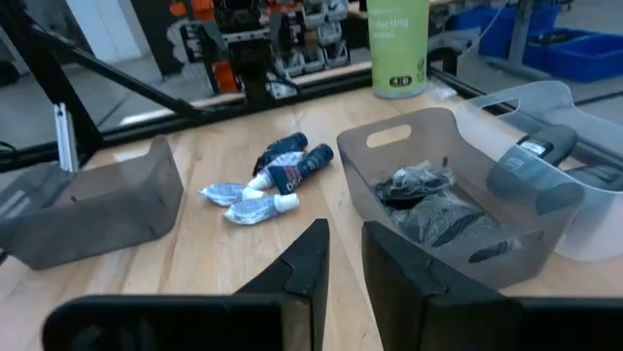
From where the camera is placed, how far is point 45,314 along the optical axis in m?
0.317

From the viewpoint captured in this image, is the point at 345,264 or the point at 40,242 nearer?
the point at 345,264

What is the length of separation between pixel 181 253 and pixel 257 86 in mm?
414

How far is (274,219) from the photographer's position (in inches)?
14.66

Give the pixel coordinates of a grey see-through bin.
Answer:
[439, 211]

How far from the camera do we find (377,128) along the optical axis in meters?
0.361

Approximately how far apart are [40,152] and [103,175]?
0.331 m

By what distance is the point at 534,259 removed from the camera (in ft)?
0.777

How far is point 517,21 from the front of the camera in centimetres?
252.6

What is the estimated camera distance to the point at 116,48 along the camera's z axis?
3856 millimetres

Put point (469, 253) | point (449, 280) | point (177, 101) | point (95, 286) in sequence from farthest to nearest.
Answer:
point (177, 101) → point (95, 286) → point (469, 253) → point (449, 280)

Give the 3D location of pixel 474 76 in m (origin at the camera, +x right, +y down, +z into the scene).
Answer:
(1.430, -0.890, 2.747)

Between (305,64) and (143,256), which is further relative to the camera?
(305,64)

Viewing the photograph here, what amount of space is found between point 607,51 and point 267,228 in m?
3.239

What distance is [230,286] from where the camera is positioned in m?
0.303

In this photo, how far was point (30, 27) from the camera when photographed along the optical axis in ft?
1.720

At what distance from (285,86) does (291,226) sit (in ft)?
1.406

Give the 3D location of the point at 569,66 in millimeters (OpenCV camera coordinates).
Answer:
(1931, -831, 2328)
